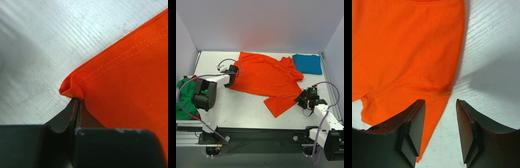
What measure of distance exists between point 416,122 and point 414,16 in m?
0.123

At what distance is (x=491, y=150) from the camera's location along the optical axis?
0.053m

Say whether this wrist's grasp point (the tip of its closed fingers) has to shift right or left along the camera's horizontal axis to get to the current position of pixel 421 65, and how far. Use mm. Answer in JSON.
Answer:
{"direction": "left", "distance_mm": 21}

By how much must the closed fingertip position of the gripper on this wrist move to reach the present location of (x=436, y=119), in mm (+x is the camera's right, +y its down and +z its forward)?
(-1, 34, 57)

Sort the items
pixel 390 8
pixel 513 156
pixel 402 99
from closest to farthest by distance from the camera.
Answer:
pixel 513 156
pixel 390 8
pixel 402 99

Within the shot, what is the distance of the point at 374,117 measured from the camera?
11.21 inches

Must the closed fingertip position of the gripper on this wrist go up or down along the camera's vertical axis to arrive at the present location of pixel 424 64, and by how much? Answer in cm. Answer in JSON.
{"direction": "up", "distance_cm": 4.3}

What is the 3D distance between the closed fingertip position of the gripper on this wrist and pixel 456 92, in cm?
3.5

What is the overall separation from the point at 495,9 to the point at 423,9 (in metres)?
0.076

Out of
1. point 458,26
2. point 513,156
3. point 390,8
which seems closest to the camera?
point 513,156

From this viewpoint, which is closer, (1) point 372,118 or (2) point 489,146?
(2) point 489,146

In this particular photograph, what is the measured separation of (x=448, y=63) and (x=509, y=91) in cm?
7.4

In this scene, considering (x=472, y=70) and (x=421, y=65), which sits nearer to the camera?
(x=472, y=70)

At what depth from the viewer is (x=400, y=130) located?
6.9 centimetres

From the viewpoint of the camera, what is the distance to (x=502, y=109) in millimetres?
152

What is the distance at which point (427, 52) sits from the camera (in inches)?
6.70

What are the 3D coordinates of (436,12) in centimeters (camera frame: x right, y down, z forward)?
(0.1, -7.7, 14.7)

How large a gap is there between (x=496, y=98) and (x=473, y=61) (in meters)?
0.048

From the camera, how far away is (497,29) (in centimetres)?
12.6

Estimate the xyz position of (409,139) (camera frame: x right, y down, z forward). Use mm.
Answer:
(-16, 33, 83)

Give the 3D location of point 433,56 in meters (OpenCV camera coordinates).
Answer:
(-0.003, -0.034, 0.168)

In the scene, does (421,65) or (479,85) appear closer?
(479,85)

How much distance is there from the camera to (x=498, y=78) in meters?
0.142

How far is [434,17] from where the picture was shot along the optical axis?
5.91 inches

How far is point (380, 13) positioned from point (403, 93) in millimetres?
116

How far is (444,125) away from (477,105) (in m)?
0.064

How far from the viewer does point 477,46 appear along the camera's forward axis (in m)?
0.140
